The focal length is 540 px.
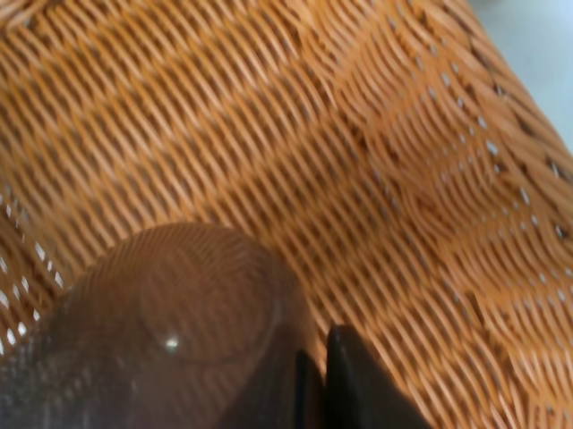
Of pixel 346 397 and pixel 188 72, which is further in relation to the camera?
pixel 188 72

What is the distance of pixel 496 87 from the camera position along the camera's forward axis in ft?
0.49

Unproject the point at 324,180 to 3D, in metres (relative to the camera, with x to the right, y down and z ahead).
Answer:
(0.012, -0.014, 0.195)

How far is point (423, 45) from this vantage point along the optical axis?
16.1 cm

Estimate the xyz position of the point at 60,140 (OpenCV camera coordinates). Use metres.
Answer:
(-0.081, -0.027, 0.193)

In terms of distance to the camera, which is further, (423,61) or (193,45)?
(193,45)

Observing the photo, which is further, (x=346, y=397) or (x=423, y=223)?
(x=423, y=223)

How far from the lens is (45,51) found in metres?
0.20

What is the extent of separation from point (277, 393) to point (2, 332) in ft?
0.44

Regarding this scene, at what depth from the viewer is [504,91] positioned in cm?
14.9

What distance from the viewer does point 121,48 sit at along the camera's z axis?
195 millimetres

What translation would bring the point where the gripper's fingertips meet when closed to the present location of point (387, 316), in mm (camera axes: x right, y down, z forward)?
(31, 5, 69)

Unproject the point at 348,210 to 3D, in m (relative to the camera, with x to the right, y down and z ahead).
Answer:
(0.021, -0.003, 0.195)

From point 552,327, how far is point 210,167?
0.13m

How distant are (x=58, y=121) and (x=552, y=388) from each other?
195mm

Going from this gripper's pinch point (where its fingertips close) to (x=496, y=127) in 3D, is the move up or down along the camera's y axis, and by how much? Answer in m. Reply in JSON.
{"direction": "up", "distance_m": 0.056}

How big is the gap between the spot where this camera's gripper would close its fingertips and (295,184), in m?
0.08

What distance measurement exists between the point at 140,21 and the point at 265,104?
0.05 m

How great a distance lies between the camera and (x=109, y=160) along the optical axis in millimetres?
193

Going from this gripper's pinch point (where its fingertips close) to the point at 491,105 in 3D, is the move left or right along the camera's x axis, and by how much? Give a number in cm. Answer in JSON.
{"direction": "right", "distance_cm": 5.2}

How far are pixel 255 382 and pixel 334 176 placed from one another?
11.1 centimetres

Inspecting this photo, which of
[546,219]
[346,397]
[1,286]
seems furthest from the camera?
[1,286]

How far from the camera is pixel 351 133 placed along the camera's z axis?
19.6 centimetres

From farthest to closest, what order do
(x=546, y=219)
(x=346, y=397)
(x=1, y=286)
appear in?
1. (x=1, y=286)
2. (x=546, y=219)
3. (x=346, y=397)

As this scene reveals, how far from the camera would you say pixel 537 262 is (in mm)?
168

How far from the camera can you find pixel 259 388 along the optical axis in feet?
0.31
